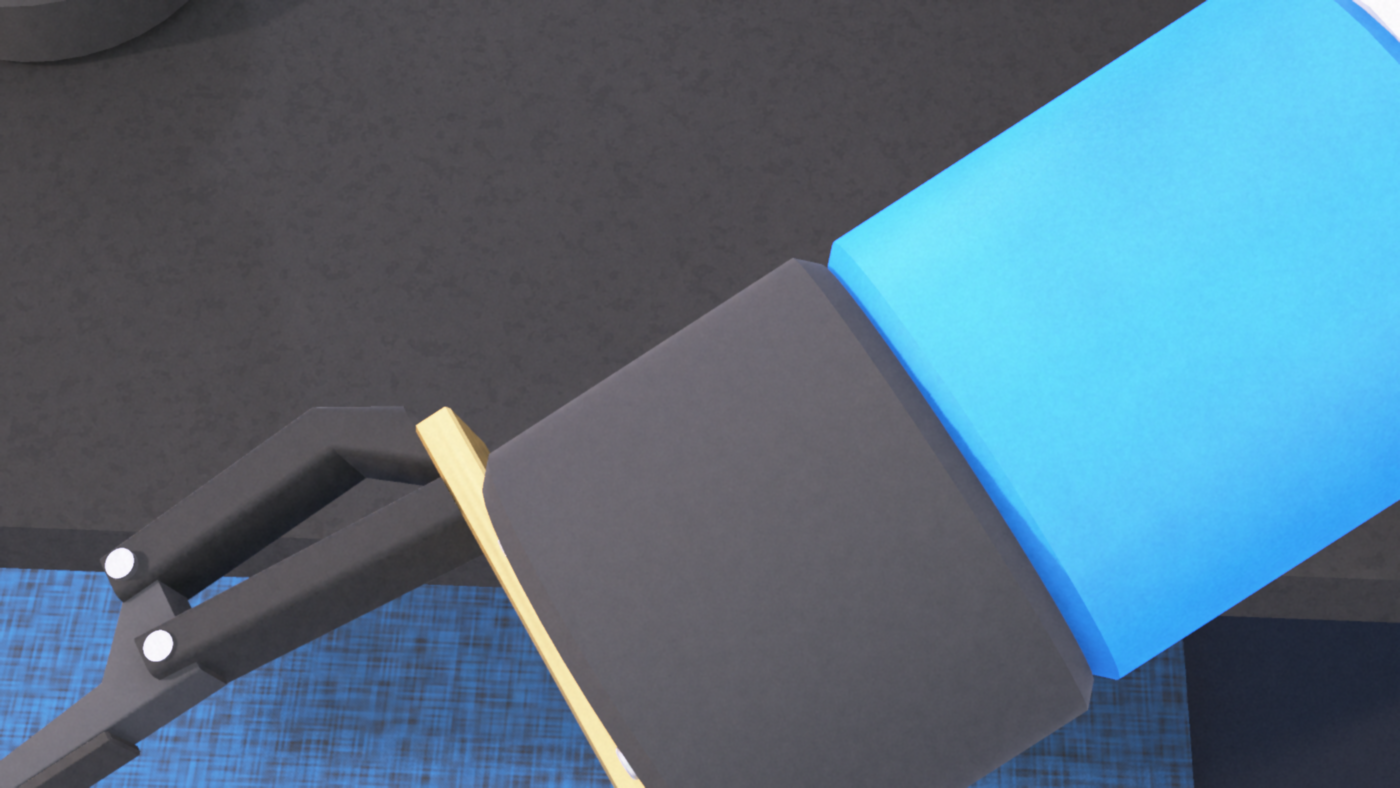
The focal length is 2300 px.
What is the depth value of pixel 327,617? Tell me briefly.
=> I'd estimate 0.336 m.
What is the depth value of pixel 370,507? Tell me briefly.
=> I'd estimate 0.684 m.
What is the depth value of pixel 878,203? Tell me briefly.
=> I'd estimate 0.745 m.
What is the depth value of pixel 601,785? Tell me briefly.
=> I'd estimate 1.284 m.
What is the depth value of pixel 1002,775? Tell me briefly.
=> I'd estimate 1.285 m.
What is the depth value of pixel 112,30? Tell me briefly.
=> I'd estimate 0.774 m.
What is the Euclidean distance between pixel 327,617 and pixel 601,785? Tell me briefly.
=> Around 0.966 m.
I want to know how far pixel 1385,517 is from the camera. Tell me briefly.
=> Depth: 0.678 m.
